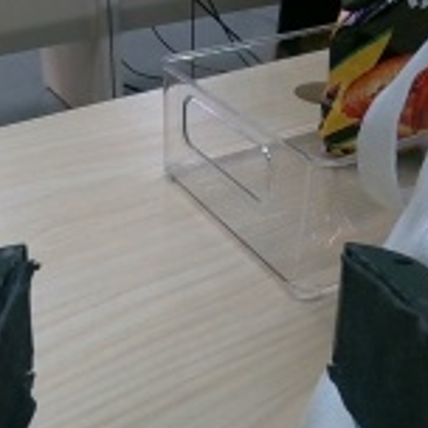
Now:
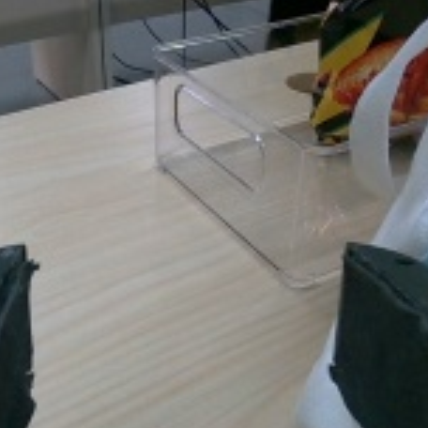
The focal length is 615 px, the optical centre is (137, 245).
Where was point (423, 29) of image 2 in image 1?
out of view
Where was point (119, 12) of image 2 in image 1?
[128, 20]
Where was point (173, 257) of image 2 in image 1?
[180, 267]
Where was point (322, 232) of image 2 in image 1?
[330, 243]
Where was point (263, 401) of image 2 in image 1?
[269, 411]
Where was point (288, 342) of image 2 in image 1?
[295, 352]
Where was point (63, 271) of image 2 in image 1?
[71, 280]
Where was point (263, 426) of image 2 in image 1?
out of view
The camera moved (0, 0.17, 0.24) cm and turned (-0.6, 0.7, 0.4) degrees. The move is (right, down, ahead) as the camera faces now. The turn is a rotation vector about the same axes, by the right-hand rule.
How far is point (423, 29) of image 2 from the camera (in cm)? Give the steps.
In image 1: out of view, so can't triangulate
Depth: about 20.8 cm
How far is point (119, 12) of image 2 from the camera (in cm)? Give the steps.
In image 1: (128, 20)
Lens distortion: small
Without the rotation = (128, 20) rotated by (0.6, -0.7, -0.4) degrees = (119, 13)
Disparity in y = 13 - 12 = 1 px, too small to triangulate
Depth: about 163.1 cm
